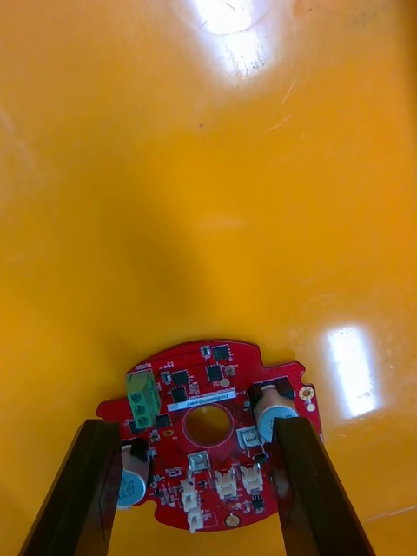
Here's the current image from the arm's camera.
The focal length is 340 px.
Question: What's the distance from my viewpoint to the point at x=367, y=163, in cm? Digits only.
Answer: 11.4

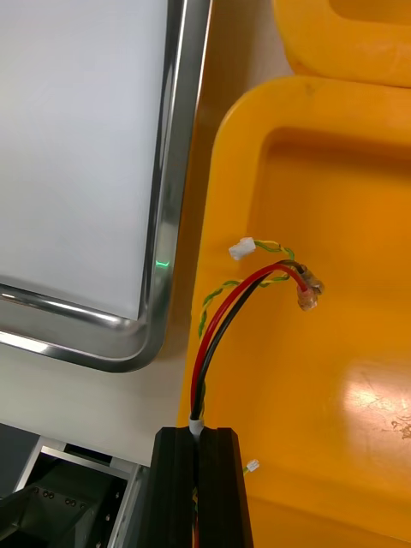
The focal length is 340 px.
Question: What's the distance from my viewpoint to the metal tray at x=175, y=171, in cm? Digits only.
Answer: 16.2

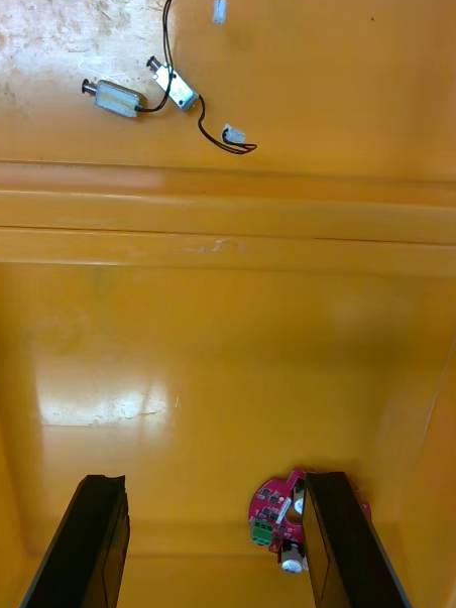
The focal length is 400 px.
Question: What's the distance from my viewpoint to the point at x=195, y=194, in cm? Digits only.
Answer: 15.7

